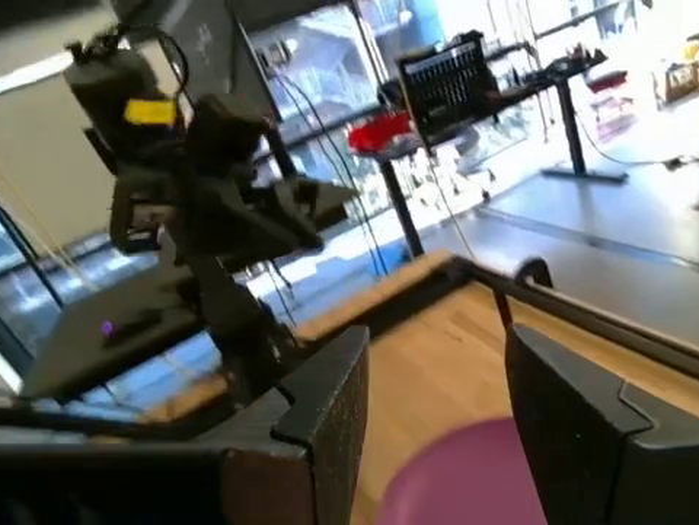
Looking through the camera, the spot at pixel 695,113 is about 142.9 in away.
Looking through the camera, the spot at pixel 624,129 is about 151.6 in away.
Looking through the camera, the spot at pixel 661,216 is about 98.5 in away.
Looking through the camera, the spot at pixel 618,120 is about 148.8 in away.
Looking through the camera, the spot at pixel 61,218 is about 113.0 in away.
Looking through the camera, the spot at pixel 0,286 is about 120.8 in away.
